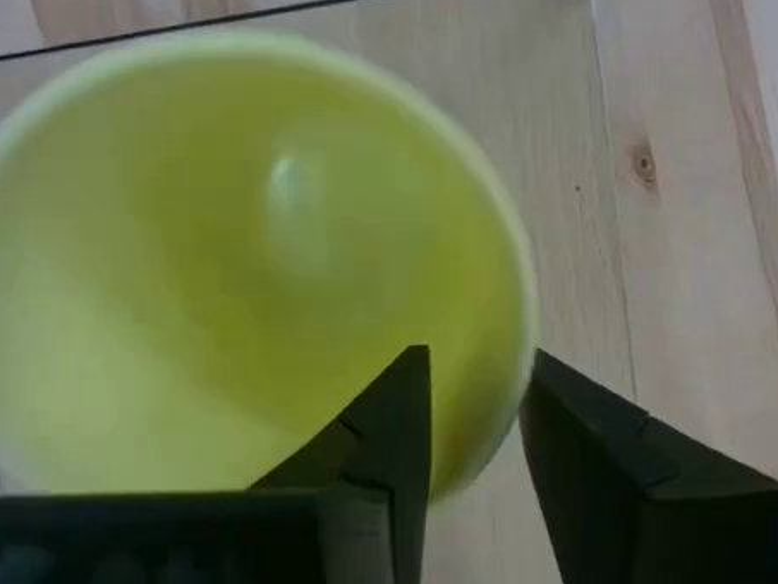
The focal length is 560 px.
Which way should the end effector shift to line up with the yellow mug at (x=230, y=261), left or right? left
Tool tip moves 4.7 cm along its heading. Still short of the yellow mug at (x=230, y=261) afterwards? no
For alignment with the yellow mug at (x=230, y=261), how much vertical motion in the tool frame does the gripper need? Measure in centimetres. up by 0.9 cm
